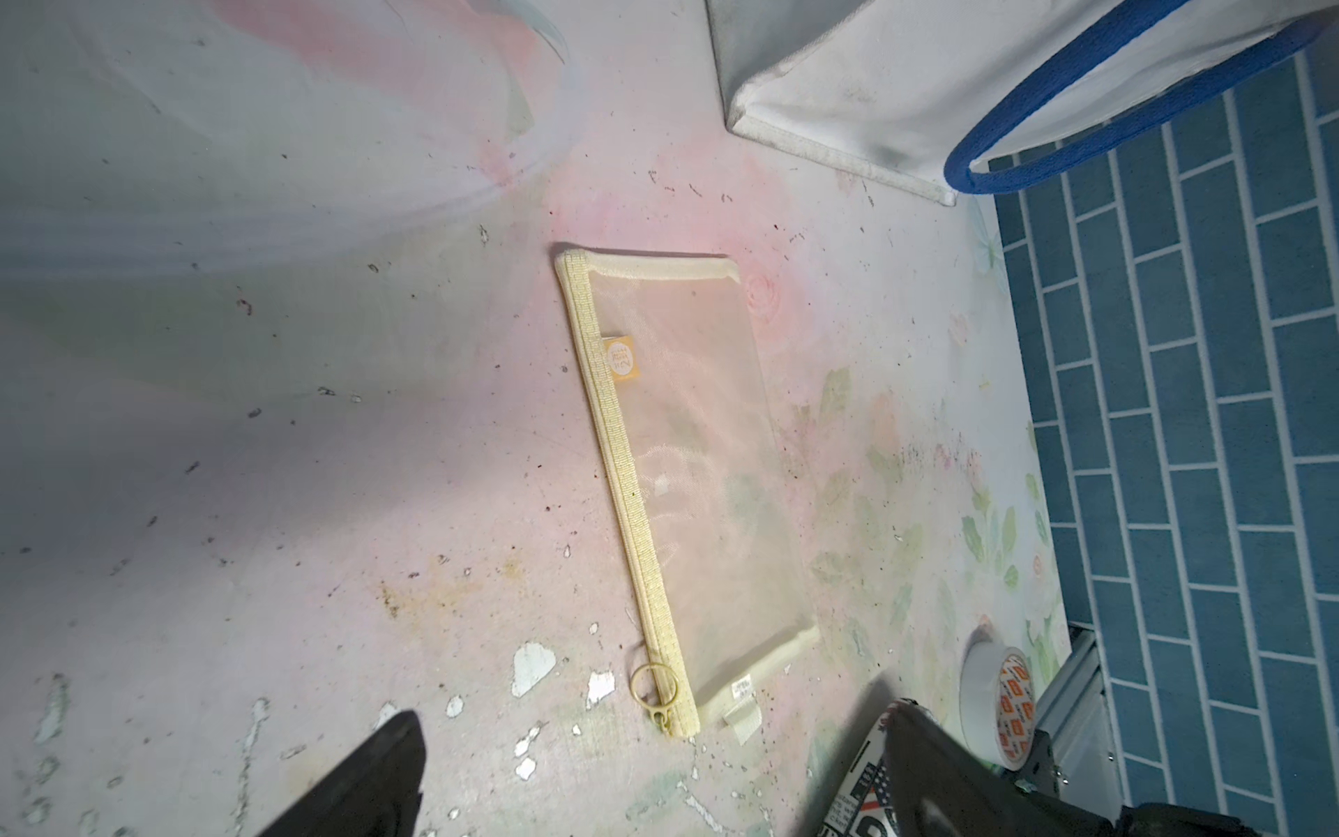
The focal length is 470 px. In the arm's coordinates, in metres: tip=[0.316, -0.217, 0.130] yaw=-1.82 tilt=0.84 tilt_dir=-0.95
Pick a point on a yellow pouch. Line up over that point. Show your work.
Yellow pouch: pixel (662, 333)
Where the gripper would land: (485, 617)
Error right in the picture ≈ 0.084 m
Error up in the picture ≈ 0.128 m
Picture right, in the arm's axes = (cos(yaw), sin(yaw)) = (cos(-1.82), sin(-1.82)) = (-0.247, -0.969)
Picture up, in the arm's axes = (-sin(yaw), cos(yaw)) = (0.969, -0.247)
Move = error right × picture right + error up × picture up = 0.084 × (-0.247, -0.969) + 0.128 × (0.969, -0.247) = (0.103, -0.113) m
Target = tip + move = (0.316, -0.217) + (0.103, -0.113) = (0.419, -0.330) m
Distance to move = √(0.103² + (-0.113)²) = 0.153 m
Already lined up (within 0.02 m)? 0.153 ≥ 0.02, so no
